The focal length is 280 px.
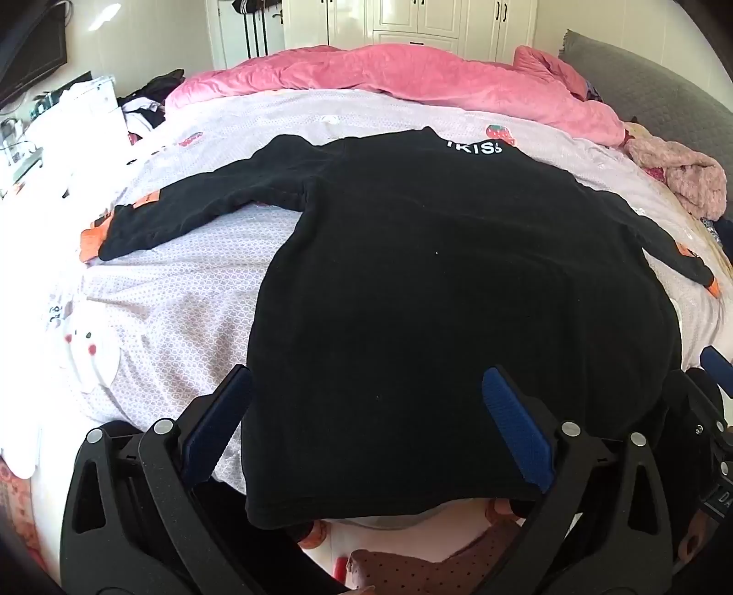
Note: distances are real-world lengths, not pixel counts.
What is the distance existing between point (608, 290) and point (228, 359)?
0.325 meters

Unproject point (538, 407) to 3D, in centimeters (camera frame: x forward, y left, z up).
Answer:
(7.6, -5.7, -3.9)

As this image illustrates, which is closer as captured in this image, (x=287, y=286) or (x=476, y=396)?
(x=476, y=396)

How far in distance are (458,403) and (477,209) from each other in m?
0.198

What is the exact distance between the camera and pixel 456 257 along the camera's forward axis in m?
0.217

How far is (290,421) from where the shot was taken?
0.140 meters

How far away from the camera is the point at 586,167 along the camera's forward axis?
0.392 m

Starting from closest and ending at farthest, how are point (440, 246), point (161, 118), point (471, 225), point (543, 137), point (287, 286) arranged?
1. point (287, 286)
2. point (440, 246)
3. point (471, 225)
4. point (543, 137)
5. point (161, 118)

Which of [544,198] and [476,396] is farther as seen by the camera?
[544,198]

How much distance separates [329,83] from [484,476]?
80.7 cm

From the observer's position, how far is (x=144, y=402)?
0.146 meters

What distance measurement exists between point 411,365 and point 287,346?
7.5cm

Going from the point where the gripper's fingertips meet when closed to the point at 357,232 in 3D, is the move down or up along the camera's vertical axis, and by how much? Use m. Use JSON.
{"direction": "up", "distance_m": 0.083}

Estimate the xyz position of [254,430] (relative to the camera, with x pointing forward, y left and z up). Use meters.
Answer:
(0.135, 0.062, -0.077)

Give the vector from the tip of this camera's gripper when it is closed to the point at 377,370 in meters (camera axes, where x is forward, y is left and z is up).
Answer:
(0.031, -0.007, -0.011)

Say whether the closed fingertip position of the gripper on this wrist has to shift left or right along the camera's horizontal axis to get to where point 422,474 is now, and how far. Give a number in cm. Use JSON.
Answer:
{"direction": "right", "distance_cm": 3.0}

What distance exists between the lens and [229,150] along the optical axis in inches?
14.20

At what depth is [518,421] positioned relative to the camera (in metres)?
0.077

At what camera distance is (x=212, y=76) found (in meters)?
0.686

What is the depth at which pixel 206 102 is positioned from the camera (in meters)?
0.651

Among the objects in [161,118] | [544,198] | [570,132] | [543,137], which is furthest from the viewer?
[161,118]

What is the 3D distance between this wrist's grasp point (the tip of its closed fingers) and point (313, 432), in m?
0.051

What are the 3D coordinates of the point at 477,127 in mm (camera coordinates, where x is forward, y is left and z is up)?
(441, -211, 314)

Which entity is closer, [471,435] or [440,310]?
[471,435]

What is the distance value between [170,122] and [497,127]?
0.882 metres

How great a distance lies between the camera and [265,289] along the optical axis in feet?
0.582

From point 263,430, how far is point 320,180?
0.225m
